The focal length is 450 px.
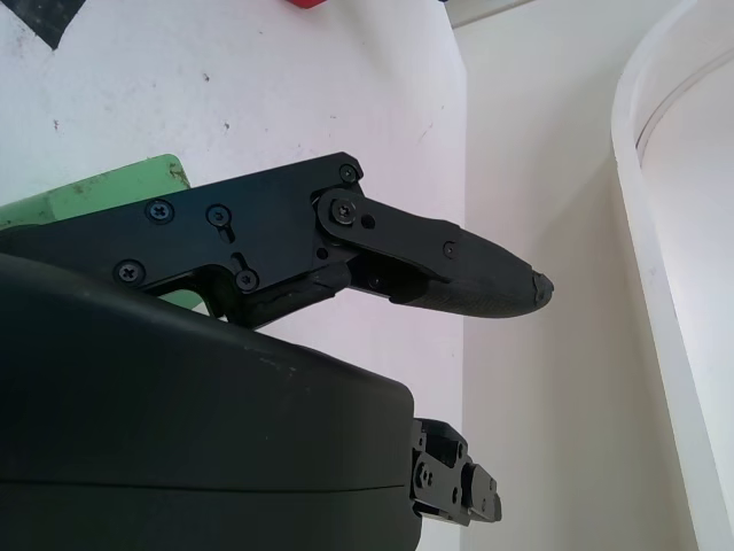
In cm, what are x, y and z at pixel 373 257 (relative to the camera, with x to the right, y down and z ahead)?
(-0.1, -0.4, 9.3)

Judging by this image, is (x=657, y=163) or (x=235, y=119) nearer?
(x=235, y=119)

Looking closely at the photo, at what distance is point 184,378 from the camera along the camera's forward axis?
0.058 m

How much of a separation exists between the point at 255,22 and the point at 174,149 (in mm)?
119

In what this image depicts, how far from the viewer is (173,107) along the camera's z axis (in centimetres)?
21.5

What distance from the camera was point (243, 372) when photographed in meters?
0.064

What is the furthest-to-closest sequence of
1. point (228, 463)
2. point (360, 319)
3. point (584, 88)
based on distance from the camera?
point (584, 88) > point (360, 319) > point (228, 463)

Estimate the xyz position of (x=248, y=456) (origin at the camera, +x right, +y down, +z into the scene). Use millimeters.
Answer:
(-18, 25, 62)

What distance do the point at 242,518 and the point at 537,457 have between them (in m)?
0.611

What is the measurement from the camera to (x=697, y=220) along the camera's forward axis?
641 mm

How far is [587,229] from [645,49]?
284 mm

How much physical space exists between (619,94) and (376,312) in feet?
1.882

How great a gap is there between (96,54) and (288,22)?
0.547 feet

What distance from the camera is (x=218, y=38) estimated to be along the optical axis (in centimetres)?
24.7

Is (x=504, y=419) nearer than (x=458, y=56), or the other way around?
(x=504, y=419)

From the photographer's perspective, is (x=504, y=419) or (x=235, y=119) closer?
(x=235, y=119)

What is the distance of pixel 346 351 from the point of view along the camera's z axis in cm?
34.2

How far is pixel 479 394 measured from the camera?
2.096 ft

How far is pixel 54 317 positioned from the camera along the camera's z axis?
50mm

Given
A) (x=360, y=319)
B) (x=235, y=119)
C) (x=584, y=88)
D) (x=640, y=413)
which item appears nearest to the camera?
(x=235, y=119)

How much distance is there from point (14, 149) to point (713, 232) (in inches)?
30.12

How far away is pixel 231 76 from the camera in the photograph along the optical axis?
254 mm

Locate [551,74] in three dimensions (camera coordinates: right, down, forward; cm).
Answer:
(31.1, -36.2, 79.9)
